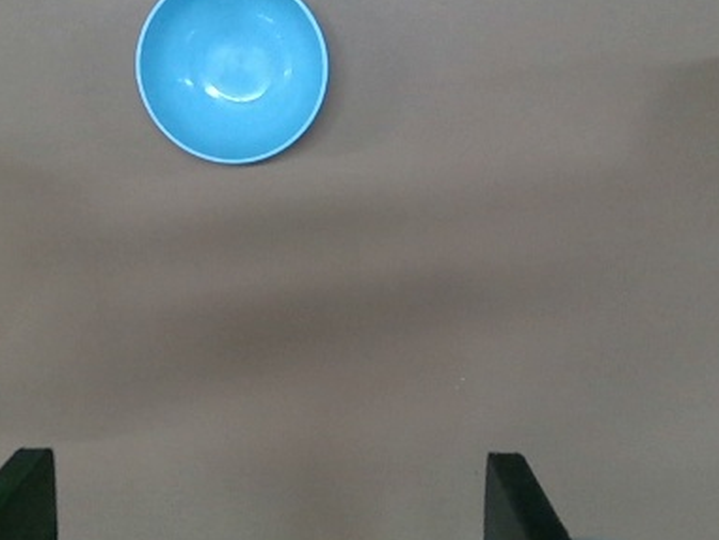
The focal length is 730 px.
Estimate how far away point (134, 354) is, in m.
0.616
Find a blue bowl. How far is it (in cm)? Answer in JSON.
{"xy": [232, 51], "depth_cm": 54.7}
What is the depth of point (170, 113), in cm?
53.3
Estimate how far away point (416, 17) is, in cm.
55.7
